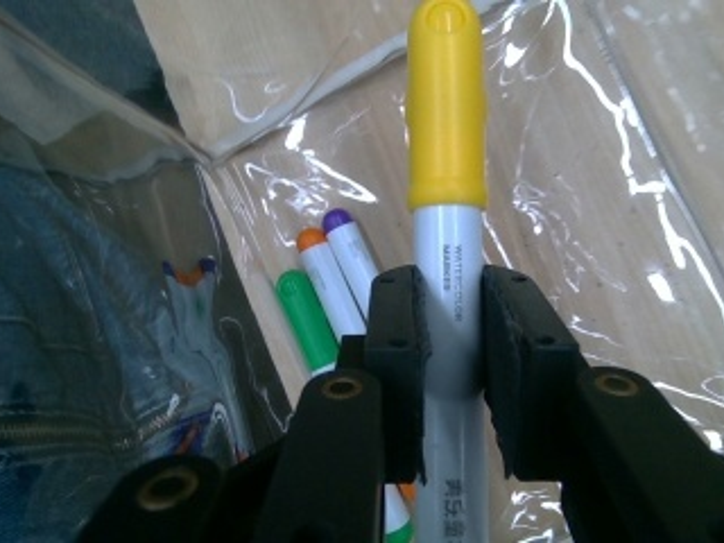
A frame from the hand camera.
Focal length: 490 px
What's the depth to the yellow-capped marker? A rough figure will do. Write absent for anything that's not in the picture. 12 centimetres
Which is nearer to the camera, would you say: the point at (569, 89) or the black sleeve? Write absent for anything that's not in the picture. absent
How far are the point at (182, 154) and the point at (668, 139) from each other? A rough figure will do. 24 centimetres
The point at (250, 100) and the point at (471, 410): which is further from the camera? the point at (250, 100)
